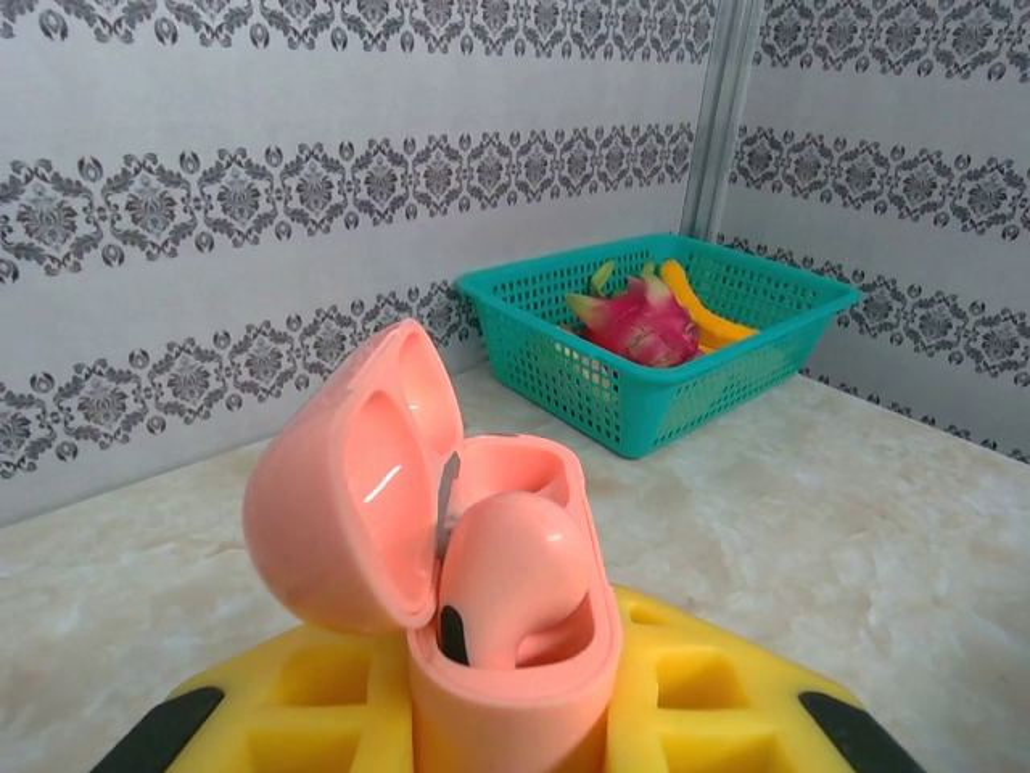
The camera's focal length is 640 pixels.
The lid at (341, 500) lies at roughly 2 in from the camera.
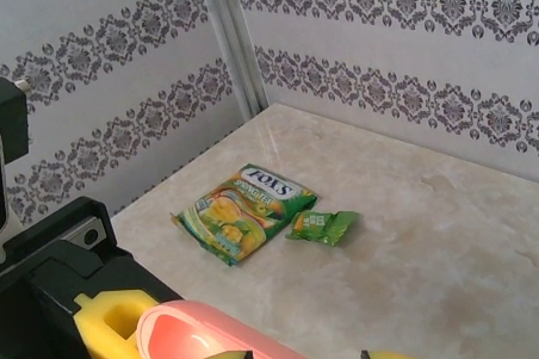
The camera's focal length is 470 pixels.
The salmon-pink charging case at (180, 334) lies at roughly 5 in from the camera.
